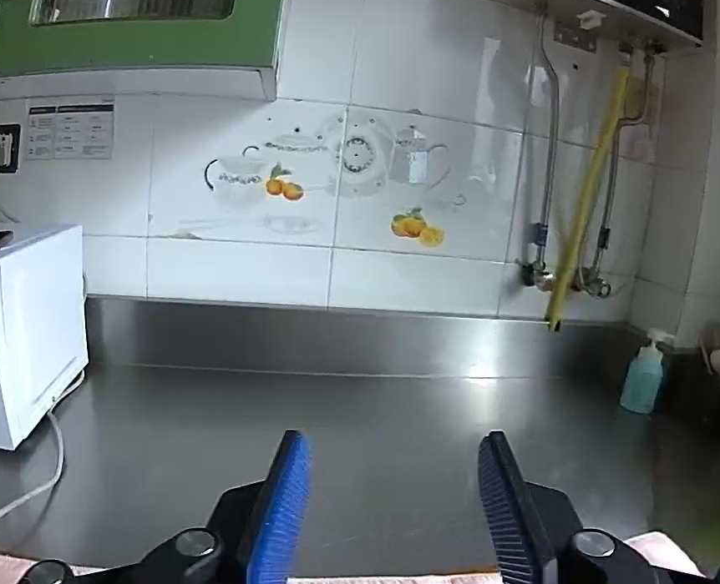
The depth of the spot at pixel (269, 442) is 67.8 centimeters.
The distance separating the spot at pixel (701, 544) and the spot at pixel (693, 566) is roughly 7.7 centimeters.
The distance from the camera to the spot at pixel (701, 544) is 47.5 centimeters.
From the viewpoint of this photo, the spot at pixel (641, 221) is 96.7 centimeters away.
Out of the spot at pixel (693, 566) and the spot at pixel (117, 324), the one further from the camera is the spot at pixel (117, 324).
The camera sees the spot at pixel (361, 0) at a depth of 79.7 centimeters.
